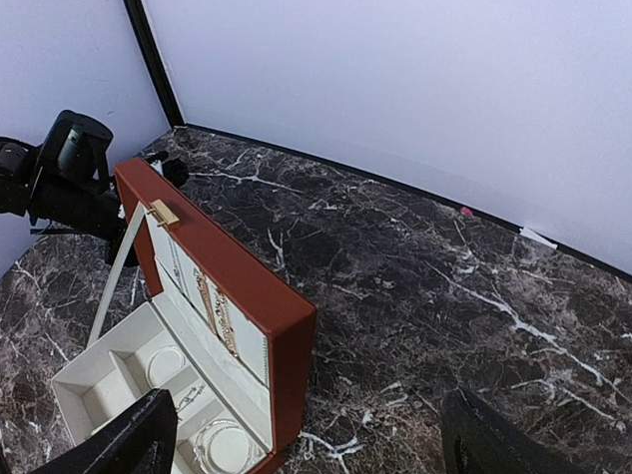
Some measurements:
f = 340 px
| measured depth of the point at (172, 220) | 20 cm |
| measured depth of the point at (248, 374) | 25 cm |
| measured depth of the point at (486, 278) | 40 cm |
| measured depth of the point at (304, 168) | 59 cm |
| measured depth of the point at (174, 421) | 9 cm |
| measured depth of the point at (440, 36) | 35 cm |
